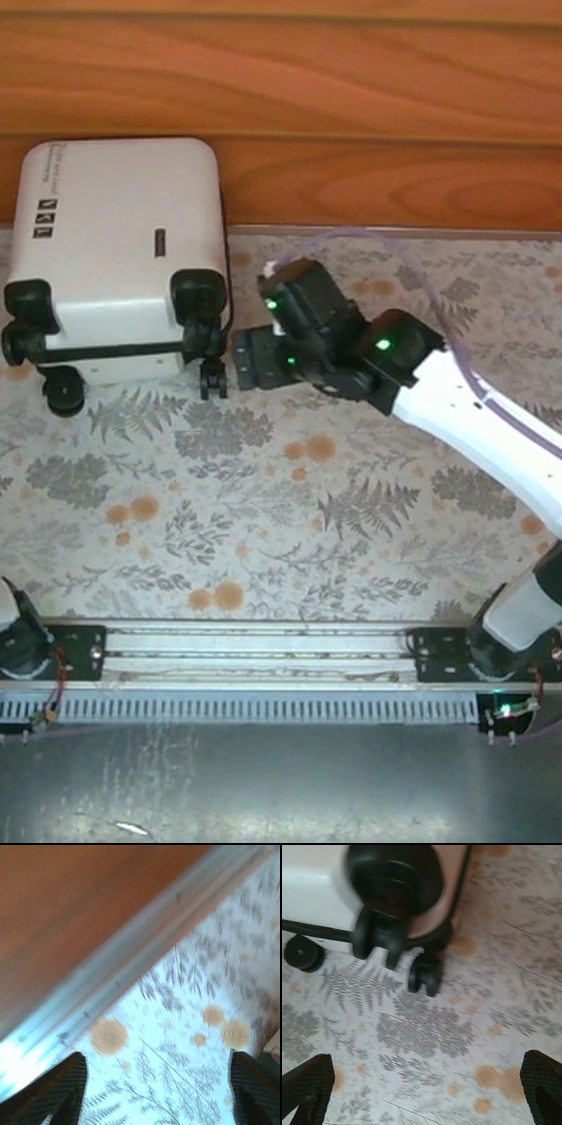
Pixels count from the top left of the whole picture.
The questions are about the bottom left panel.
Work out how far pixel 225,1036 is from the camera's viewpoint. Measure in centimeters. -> ~30.6 cm
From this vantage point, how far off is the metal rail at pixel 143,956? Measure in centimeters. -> ~31.1 cm
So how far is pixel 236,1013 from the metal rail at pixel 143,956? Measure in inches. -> ~6.0 in
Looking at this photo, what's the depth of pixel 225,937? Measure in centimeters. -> ~32.2 cm
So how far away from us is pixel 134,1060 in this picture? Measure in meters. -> ~0.294 m
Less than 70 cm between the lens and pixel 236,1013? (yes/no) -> yes
